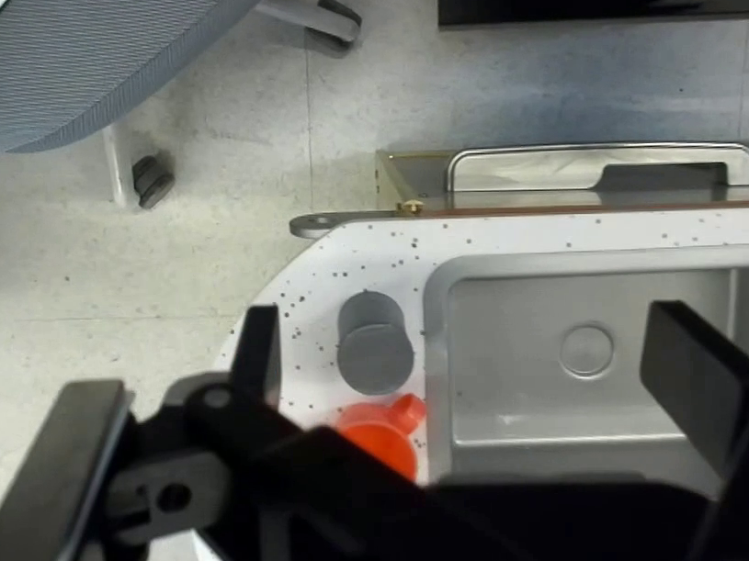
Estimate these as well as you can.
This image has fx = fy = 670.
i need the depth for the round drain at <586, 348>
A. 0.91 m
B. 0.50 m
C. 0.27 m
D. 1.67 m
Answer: B. 0.50 m
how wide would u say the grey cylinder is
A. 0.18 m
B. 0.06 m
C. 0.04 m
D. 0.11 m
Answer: C. 0.04 m
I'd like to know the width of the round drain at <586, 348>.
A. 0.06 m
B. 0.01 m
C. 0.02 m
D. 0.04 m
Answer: D. 0.04 m
